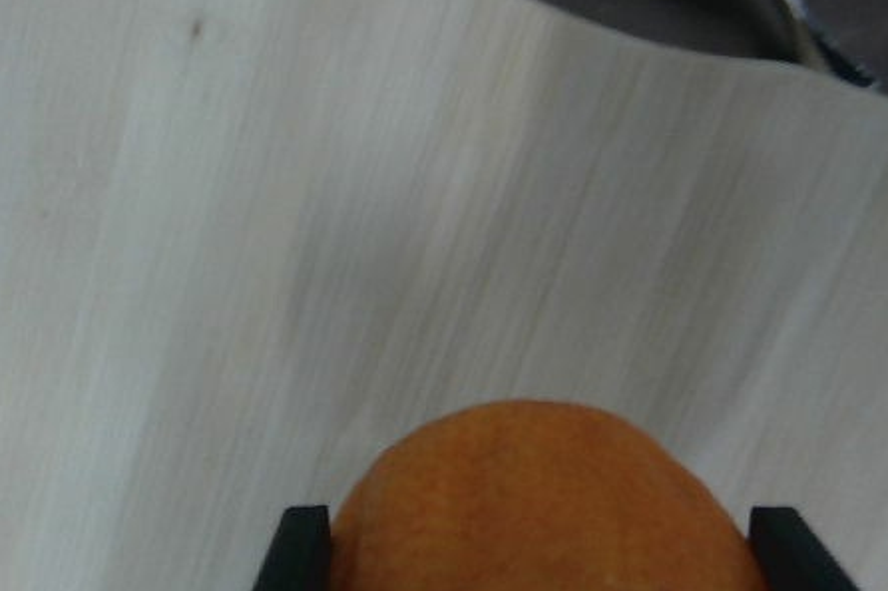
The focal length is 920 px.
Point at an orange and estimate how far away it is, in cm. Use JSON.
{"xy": [526, 548], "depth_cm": 12.0}
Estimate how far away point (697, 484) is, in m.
0.145
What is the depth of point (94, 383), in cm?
19.7
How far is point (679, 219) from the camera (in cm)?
19.8
